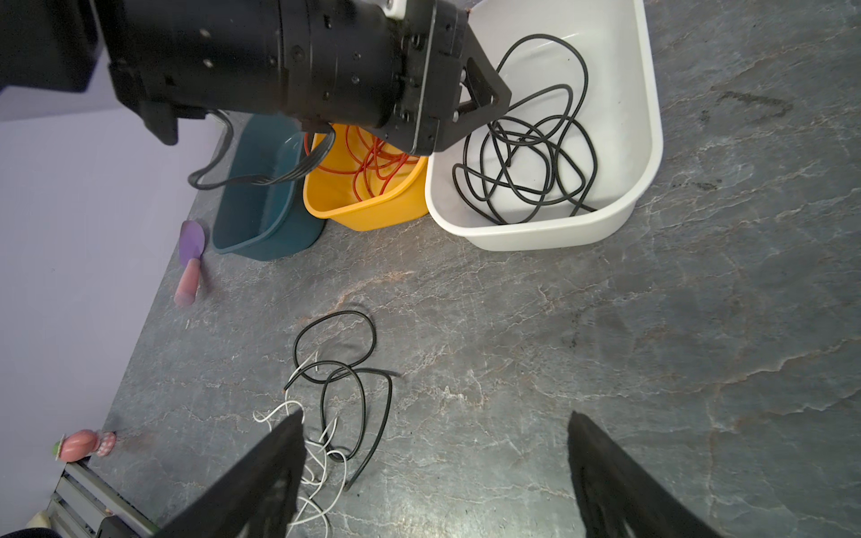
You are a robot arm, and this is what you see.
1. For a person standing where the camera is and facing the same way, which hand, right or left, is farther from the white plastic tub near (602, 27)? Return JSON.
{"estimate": "left"}
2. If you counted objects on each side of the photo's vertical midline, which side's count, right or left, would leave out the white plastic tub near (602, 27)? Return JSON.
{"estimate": "left"}
